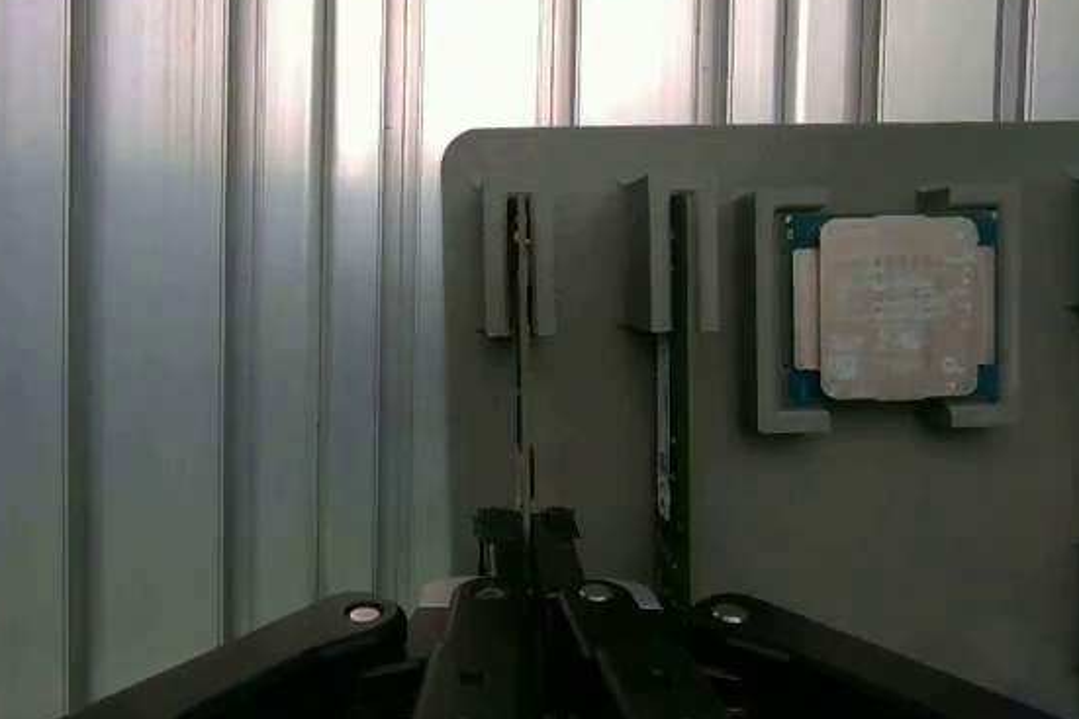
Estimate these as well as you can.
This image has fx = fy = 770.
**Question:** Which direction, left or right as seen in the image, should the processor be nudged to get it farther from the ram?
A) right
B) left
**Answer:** A) right

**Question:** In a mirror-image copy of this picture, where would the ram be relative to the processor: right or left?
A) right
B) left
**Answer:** A) right

